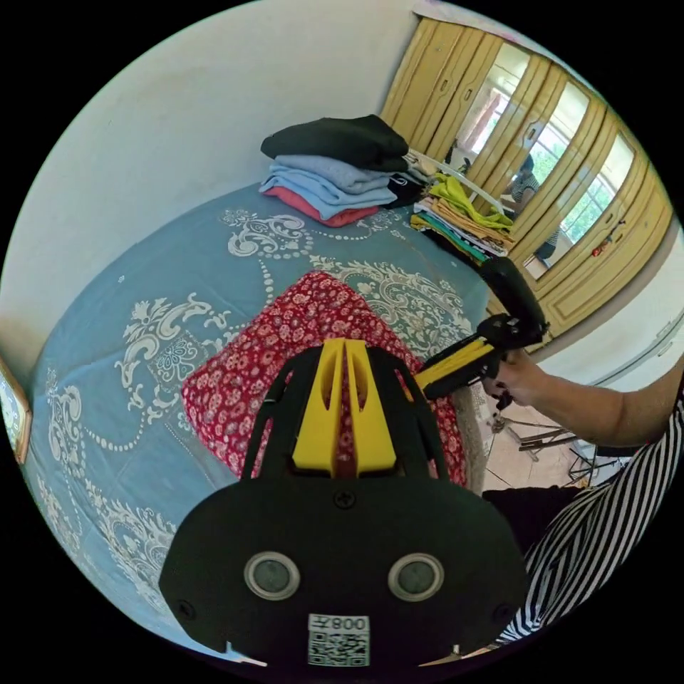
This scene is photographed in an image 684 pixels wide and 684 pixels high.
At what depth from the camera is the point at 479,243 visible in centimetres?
56.9

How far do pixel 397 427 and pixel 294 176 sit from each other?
0.678m

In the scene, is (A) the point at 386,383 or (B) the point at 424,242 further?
(B) the point at 424,242

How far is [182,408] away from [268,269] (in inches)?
13.41

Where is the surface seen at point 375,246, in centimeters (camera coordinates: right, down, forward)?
(8.6, -30.3, 55.3)

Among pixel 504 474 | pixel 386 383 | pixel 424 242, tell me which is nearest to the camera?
pixel 386 383

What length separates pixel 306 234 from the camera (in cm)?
50.8

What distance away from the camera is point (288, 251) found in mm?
463

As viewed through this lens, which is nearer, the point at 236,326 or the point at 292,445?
the point at 292,445

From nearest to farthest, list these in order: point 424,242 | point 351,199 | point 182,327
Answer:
point 182,327
point 351,199
point 424,242

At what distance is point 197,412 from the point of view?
17.4 centimetres

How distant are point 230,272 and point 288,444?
0.461m

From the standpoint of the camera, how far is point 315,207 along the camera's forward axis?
0.463 meters

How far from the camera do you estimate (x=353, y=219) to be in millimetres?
571

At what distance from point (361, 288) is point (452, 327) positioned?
0.257 metres

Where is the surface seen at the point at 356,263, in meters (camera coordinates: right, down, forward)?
(0.026, -0.220, 0.497)

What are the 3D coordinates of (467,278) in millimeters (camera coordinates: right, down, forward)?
(432, -248, 618)

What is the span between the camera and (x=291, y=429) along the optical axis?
7.2 cm

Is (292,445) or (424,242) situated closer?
(292,445)

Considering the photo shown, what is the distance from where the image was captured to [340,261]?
19.22 inches

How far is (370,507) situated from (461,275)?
2.495 ft

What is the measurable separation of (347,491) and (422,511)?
2.2cm

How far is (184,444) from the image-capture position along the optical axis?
24.2 cm
